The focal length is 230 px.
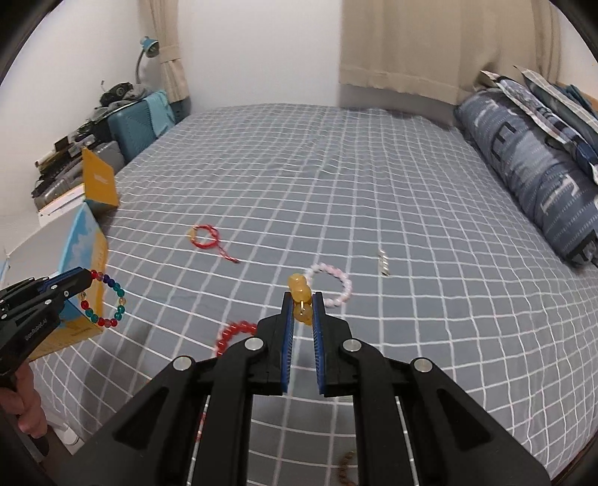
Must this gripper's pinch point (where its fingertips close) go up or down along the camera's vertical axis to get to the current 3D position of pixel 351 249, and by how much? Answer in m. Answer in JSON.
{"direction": "up", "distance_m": 0.027}

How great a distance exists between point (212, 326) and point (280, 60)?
1.135 meters

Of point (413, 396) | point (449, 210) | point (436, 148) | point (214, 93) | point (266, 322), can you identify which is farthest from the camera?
point (214, 93)

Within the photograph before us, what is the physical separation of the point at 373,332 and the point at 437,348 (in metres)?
0.089

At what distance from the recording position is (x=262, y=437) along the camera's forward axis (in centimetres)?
17.2

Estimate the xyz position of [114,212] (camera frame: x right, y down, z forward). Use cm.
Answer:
(-53.2, -8.8, 47.5)

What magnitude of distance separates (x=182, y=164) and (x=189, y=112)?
70.2cm

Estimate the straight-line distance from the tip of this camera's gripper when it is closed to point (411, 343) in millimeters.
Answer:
195

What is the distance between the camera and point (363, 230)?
1.356 feet

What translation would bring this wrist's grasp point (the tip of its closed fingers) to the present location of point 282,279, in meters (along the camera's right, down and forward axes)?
(-0.033, 0.015, 0.197)

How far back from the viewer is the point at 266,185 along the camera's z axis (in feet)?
1.771

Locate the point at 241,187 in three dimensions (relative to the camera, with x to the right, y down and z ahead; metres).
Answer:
(-0.155, -0.138, 0.537)

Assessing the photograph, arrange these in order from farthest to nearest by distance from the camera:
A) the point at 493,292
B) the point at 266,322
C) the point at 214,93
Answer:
the point at 214,93, the point at 493,292, the point at 266,322

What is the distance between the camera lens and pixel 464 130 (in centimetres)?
81.4

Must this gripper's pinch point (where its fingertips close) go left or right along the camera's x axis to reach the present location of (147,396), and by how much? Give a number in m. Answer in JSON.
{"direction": "left", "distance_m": 0.045}

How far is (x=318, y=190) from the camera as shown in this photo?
52.0 cm

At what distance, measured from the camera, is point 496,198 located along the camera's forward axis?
525 mm

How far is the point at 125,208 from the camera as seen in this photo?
1.603 ft

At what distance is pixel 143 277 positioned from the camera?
1.044 feet

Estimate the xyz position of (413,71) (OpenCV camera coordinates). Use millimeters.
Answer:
(445, -708, 672)

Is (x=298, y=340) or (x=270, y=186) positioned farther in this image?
(x=270, y=186)

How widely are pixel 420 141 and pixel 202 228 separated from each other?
82.5cm

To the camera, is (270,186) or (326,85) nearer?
(270,186)

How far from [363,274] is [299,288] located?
232 millimetres

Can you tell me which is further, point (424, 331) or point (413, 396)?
point (424, 331)

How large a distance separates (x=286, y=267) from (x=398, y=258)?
0.598ft

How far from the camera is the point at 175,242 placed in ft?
1.257
